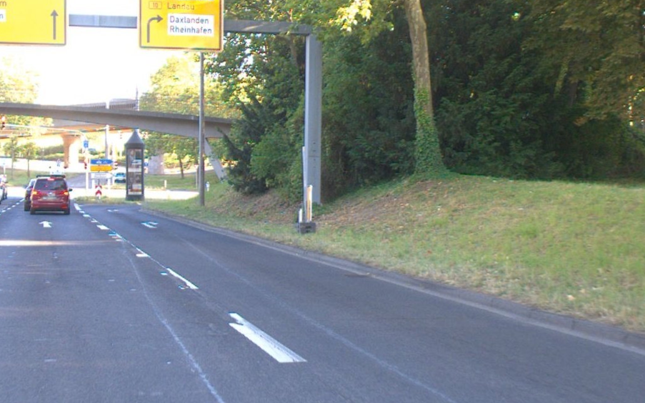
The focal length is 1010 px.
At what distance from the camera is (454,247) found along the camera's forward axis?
63.1 ft

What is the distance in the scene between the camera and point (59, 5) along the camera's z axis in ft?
94.8

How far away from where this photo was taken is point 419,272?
16.0 m

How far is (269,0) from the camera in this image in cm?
5094

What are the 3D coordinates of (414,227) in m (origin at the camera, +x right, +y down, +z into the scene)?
(2.10, 0.55, 22.96)

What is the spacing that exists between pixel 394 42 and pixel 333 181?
4.83m

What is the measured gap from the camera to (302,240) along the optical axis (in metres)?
23.4

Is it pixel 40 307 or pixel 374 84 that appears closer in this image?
pixel 40 307

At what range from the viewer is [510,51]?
32377mm

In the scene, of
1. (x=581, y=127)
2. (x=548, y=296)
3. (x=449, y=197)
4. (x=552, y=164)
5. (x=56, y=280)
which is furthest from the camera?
(x=581, y=127)

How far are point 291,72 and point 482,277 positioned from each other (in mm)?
27425

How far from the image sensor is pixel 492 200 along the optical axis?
24.1m

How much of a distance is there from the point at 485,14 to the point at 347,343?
2352cm

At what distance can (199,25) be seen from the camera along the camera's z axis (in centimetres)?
2982

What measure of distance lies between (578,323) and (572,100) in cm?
2964

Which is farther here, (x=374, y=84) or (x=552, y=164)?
(x=374, y=84)

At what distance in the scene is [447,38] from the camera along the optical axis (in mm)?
31857

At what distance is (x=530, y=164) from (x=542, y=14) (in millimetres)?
5485

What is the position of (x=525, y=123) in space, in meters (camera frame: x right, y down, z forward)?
(6.14, -2.27, 30.58)

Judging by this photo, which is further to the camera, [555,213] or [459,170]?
[459,170]

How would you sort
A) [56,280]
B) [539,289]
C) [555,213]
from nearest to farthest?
1. [539,289]
2. [56,280]
3. [555,213]

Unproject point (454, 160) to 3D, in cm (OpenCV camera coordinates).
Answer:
(398, -119, 3057)

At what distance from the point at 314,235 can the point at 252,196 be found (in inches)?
842
